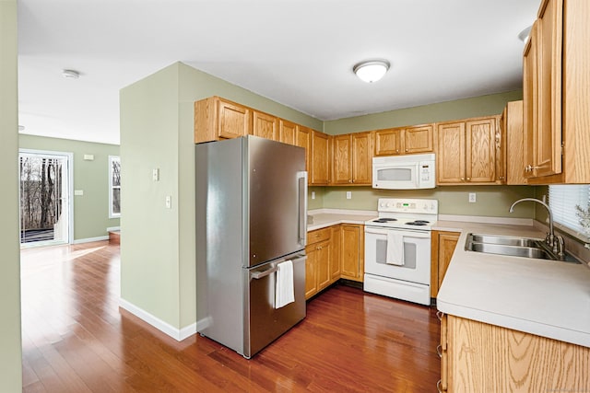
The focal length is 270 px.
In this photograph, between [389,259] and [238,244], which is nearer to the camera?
[238,244]

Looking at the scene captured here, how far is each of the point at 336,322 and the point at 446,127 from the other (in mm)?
2598

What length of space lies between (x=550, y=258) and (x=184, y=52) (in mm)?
3167

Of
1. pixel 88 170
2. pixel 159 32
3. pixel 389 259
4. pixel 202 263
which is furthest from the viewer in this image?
pixel 88 170

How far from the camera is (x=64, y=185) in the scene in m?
6.11

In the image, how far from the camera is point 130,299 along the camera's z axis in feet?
9.64

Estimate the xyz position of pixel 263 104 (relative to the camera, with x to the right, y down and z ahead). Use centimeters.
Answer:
(-40, -116, 337)

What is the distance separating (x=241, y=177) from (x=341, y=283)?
2409 mm

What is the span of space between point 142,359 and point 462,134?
154 inches

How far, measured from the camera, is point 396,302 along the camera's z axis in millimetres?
3162

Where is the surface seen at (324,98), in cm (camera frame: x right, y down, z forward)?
(38, -125, 345)

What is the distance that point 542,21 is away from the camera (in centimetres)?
115

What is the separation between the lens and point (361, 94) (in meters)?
3.28

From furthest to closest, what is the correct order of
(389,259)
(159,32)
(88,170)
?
(88,170)
(389,259)
(159,32)

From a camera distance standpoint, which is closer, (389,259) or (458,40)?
(458,40)

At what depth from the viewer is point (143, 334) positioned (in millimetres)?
2494

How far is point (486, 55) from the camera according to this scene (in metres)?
2.34

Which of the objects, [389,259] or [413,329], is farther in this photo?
[389,259]

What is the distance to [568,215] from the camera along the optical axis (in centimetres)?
206

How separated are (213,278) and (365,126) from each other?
3.10 m

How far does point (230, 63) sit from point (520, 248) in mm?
2913

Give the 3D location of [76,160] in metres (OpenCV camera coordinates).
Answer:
(-5.06, -0.83, 6.21)

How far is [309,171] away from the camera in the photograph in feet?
12.0
